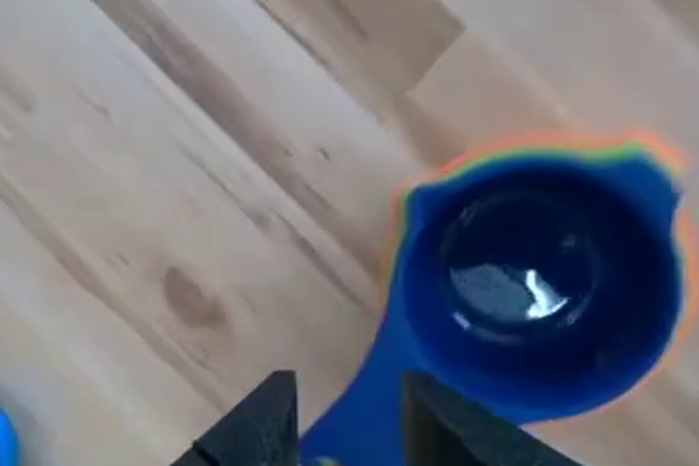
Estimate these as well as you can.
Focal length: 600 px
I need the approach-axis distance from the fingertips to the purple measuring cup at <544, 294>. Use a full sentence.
The forward offset of the purple measuring cup at <544, 294> from the gripper's fingertips along the gripper's axis is 9.3 centimetres.
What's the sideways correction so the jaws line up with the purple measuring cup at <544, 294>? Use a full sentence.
The TCP must translate sideways to align with the purple measuring cup at <544, 294>, by 7.2 centimetres to the right.
